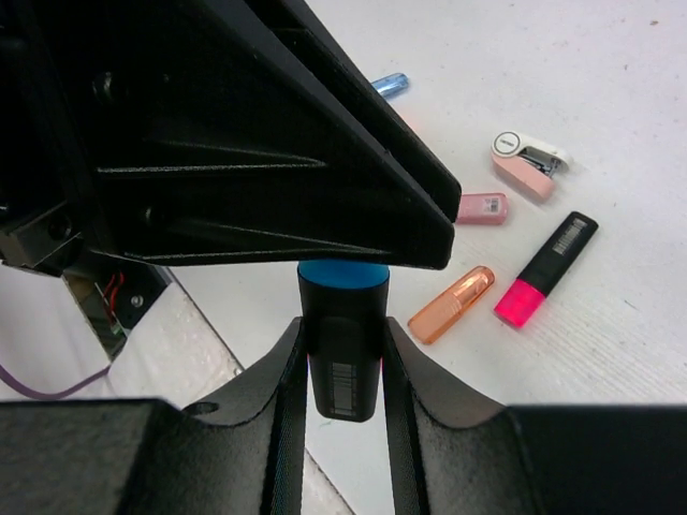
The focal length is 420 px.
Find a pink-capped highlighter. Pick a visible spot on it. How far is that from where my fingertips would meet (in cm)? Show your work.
Where the fingertips would meet: at (347, 314), depth ≈ 14.9 cm
Pink-capped highlighter: at (480, 208), depth ≈ 36.6 cm
Ahead = object depth − fingertip depth = 36.6 − 14.9 = 21.7 cm
Right of the fingertips ≈ 11.3 cm
Down from the fingertips ≈ -6.6 cm
Total distance = √(ahead² + right² + down²) = √(21.7² + 11.3² + (-6.6)²) = 25.3 cm
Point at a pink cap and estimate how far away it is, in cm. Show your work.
Position in the image: (521, 300)
Edge pixels: (506, 321), (532, 287)
Apparent span = √((532 − 506)² + (321 − 287)²) = 43 px
Actual span ≈ 3.4 cm
Distance from the camera = focal length × actual span ÷ apparent span = 420 × 3.4 ÷ 43 = 33.2 cm
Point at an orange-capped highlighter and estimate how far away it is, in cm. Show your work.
Position in the image: (447, 308)
Edge pixels: (443, 292), (462, 314)
Apparent span = √((462 − 443)² + (314 − 292)²) = 29 px
Actual span ≈ 2.4 cm
Distance from the camera = focal length × actual span ÷ apparent span = 420 × 2.4 ÷ 29 = 34.8 cm
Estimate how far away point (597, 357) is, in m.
0.32
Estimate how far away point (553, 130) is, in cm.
37.5
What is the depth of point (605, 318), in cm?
32.0
